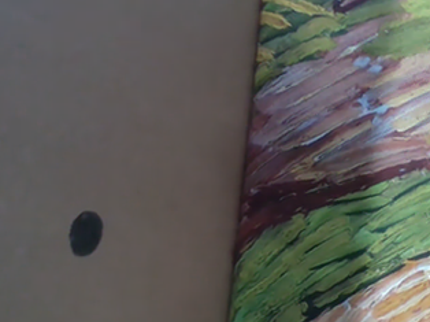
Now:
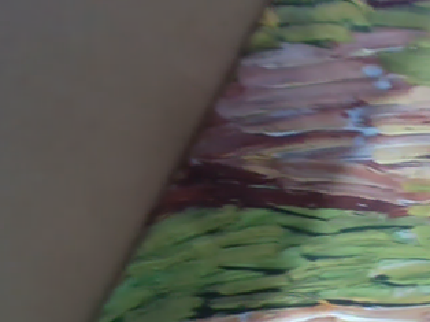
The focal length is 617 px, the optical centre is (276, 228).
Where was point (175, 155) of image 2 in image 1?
[235, 193]
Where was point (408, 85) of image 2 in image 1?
[396, 61]
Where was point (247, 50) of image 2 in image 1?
[257, 85]
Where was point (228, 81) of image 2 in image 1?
[252, 116]
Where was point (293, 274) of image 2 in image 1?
[372, 250]
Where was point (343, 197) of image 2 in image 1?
[385, 170]
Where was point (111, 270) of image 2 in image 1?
[221, 311]
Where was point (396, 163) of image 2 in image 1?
[414, 125]
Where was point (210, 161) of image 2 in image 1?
[266, 185]
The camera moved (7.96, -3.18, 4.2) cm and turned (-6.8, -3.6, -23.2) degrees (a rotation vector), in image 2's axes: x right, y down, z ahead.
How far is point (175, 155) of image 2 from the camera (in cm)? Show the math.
Match in image 1: (235, 193)
Lens distortion: small
Corrected for the turn = (235, 193) rotated by (6.8, 3.6, 23.2) degrees = (305, 115)
Disparity in x = 305 - 175 = 130 px
Pixels from centre = 305 - 276 = 29 px
Depth = (focal length × move right - pixels from centre × move ahead) / disparity = (617 × 7.96 - 29 × 4.2) / 130 = (4911.32 - 121.8) / 130 = 4789.52 / 130 = 36.8 cm
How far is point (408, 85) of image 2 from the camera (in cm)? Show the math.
Match in image 1: (396, 61)
Lens distortion: small
Corrected for the turn = (396, 61) rotated by (6.8, 3.6, 23.2) degrees = (515, 51)
Disparity in x = 515 - 408 = 107 px
Pixels from centre = 515 - 276 = 239 px
Depth = (focal length × move right - pixels from centre × move ahead) / disparity = (617 × 7.96 - 239 × 4.2) / 107 = (4911.32 - 1003.8) / 107 = 3907.52 / 107 = 36.5 cm
